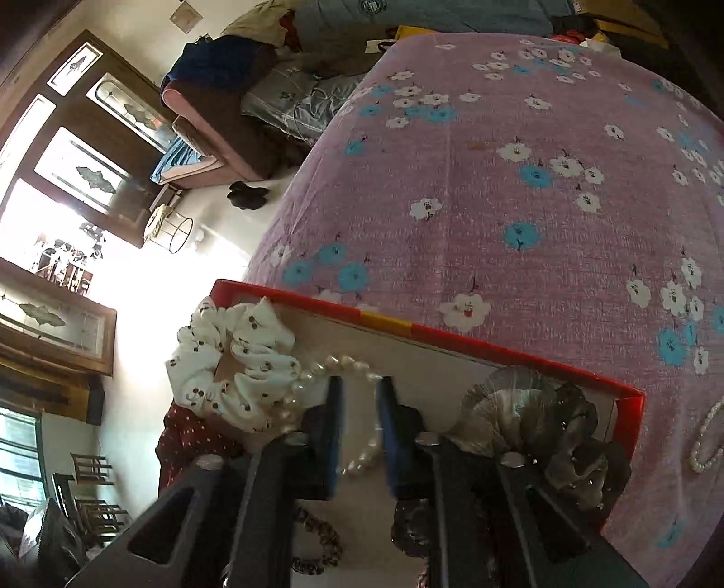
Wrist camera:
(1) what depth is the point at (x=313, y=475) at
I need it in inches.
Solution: 2.7 inches
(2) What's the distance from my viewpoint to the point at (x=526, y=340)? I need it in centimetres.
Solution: 12.8 centimetres
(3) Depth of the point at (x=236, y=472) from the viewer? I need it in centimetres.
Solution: 6.6 centimetres
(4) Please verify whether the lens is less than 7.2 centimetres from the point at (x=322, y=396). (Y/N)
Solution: N
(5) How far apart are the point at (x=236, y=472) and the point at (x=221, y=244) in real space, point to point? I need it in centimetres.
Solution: 179.7 centimetres
